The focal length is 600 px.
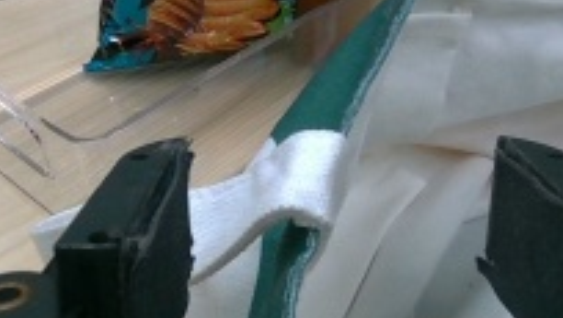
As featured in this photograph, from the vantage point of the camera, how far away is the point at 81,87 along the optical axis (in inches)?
14.98

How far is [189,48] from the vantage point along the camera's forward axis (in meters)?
0.372

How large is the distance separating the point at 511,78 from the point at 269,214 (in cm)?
18.7

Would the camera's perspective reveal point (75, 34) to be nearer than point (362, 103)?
No

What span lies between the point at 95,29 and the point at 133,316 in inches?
15.62

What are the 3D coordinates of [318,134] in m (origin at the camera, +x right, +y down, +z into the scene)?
(0.008, -0.005, 0.132)

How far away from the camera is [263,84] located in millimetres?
390

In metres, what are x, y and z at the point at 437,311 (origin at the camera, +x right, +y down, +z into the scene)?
(0.068, 0.066, 0.260)

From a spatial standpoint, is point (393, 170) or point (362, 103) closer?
point (362, 103)

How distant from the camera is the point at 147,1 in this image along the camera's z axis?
1.133ft

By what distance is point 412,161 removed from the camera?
1.043 feet

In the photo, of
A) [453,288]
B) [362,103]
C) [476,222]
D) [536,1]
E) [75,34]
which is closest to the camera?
[362,103]

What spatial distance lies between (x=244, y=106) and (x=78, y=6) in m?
0.177

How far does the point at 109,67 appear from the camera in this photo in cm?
38.3

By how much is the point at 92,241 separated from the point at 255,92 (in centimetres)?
31.4

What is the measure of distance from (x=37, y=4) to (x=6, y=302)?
0.444 meters

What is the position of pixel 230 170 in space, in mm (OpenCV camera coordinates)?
(-28, 6, 330)

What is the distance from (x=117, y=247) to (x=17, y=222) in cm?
25.2

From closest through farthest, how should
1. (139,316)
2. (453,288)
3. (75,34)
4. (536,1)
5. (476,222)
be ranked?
(139,316), (536,1), (453,288), (476,222), (75,34)

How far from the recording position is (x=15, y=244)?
286 millimetres

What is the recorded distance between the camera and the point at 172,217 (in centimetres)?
8.8

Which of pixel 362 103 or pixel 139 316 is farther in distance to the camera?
pixel 362 103

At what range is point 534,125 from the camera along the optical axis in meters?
0.290
